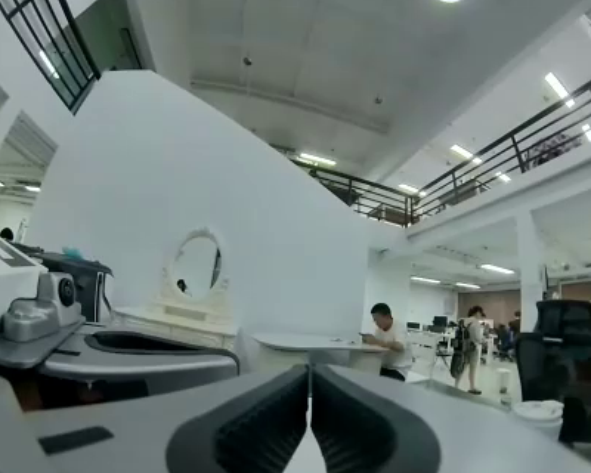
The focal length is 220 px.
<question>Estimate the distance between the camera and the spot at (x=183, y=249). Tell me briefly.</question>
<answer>Roughly 2.03 metres.</answer>
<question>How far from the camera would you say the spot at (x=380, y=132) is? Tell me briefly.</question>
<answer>About 5.69 metres.</answer>
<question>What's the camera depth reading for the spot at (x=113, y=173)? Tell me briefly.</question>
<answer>Depth: 1.88 metres.</answer>
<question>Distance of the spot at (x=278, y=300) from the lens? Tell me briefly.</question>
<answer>I'd estimate 2.06 metres.</answer>
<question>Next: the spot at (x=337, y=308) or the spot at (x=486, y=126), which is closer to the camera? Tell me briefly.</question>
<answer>The spot at (x=337, y=308) sits closer.</answer>
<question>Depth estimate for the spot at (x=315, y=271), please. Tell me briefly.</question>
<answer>It's roughly 2.24 metres from the lens.</answer>
